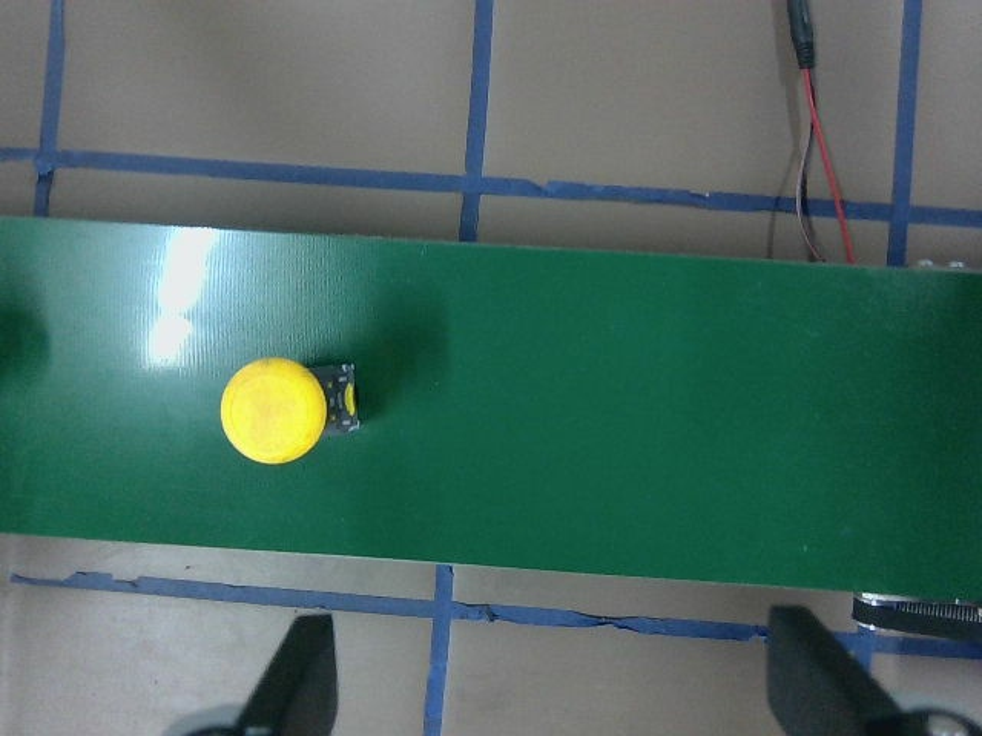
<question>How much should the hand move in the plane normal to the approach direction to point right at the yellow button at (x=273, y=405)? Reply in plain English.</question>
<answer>To line the gripper up with the yellow button at (x=273, y=405) in its own frame, it should move 10.1 centimetres to the left and 3.2 centimetres up.</answer>
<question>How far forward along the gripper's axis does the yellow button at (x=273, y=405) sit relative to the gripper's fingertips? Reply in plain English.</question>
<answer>The axial distance from the jaws to the yellow button at (x=273, y=405) is 13.0 centimetres.</answer>
